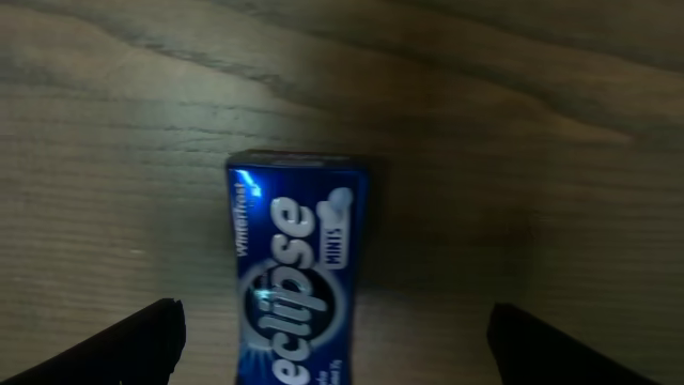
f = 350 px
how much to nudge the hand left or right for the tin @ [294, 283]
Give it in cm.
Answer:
left by 1.3 centimeters
